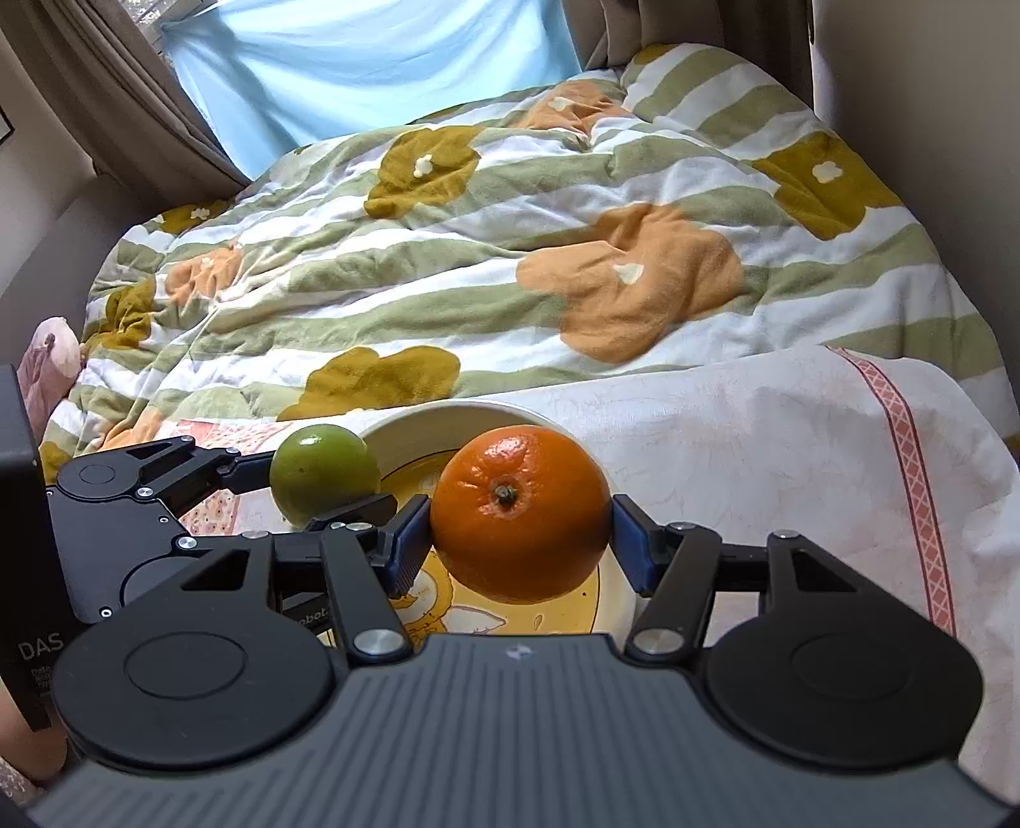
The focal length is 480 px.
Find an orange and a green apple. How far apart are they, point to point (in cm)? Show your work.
Orange: at (518, 501), depth: about 11.9 cm
Green apple: at (324, 467), depth: about 19.8 cm
Gap across the image: about 8.6 cm
Depth gap = 19.8 - 11.9 = 7.9 cm
Distance = sqrt(gap across the image^2 + depth gap^2) = sqrt(8.6^2 + 7.9^2) = 11.7 cm
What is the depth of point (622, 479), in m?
0.253
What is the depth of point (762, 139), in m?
0.656
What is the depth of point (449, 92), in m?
1.169
